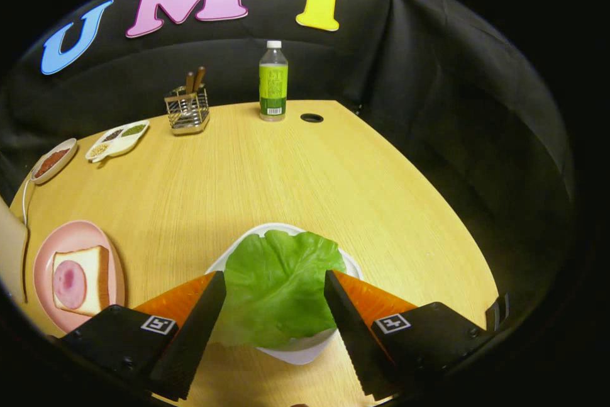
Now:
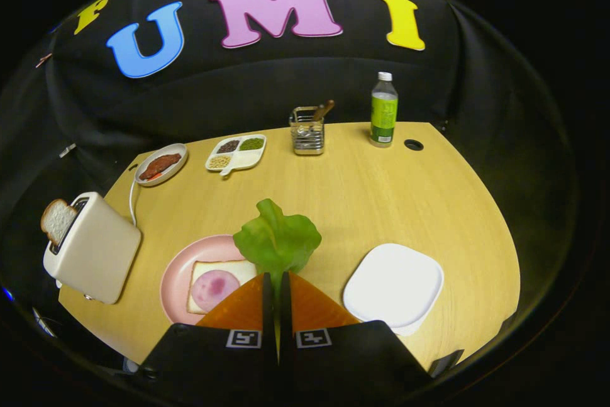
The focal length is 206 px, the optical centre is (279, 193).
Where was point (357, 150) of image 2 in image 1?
[243, 125]
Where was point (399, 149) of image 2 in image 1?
[293, 122]
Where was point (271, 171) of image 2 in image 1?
[144, 154]
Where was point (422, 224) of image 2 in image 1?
[318, 196]
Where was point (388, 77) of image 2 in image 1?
[277, 44]
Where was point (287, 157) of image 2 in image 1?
[164, 139]
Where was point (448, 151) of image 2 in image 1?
[355, 123]
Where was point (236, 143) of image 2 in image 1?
[119, 131]
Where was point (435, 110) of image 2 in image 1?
[349, 95]
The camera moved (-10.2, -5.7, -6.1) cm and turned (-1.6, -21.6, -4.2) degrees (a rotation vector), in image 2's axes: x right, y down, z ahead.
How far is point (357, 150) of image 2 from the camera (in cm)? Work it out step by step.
Same point in image 1: (243, 125)
Lens distortion: too large to triangulate
Depth: about 48.1 cm
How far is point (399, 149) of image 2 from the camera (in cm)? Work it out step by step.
Same point in image 1: (293, 122)
Lens distortion: too large to triangulate
Depth: about 45.1 cm
